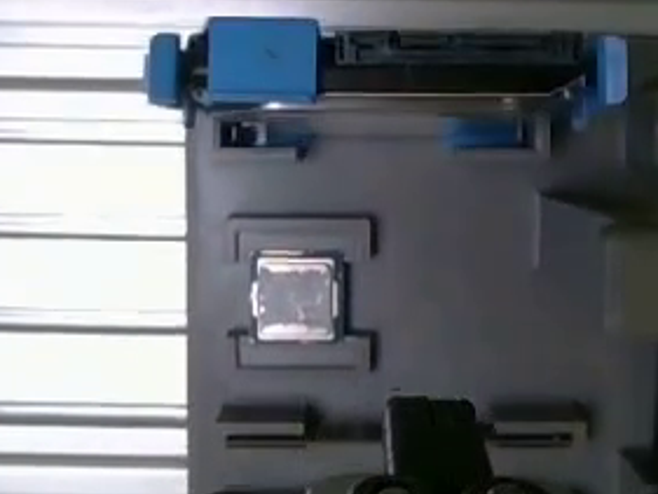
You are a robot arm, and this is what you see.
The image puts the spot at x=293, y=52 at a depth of 8.6 inches.
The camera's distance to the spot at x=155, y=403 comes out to 15.5 inches.
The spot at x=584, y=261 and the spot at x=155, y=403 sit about 8.1 inches from each other.
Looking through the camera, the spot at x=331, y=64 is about 8.8 inches away.
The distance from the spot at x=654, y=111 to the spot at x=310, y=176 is 5.3 inches.
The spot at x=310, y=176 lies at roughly 14.6 inches from the camera.
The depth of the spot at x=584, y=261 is 10.3 inches.
